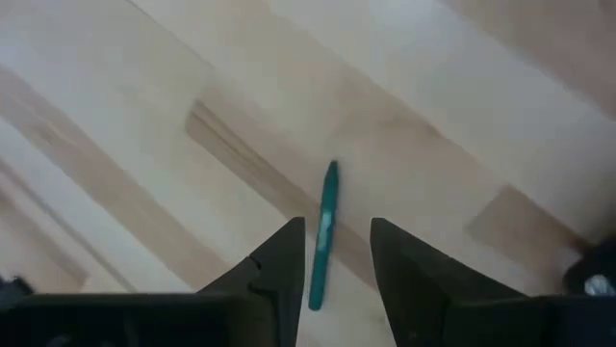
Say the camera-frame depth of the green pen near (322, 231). About 17 cm.
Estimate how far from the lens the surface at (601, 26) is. Estimated at 12 cm.
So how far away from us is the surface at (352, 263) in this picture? Roughly 18 cm.
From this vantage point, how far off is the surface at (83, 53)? Somewhere near 20 cm.
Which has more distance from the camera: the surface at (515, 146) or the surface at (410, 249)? The surface at (515, 146).
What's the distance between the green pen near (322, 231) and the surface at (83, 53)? Around 19 cm.
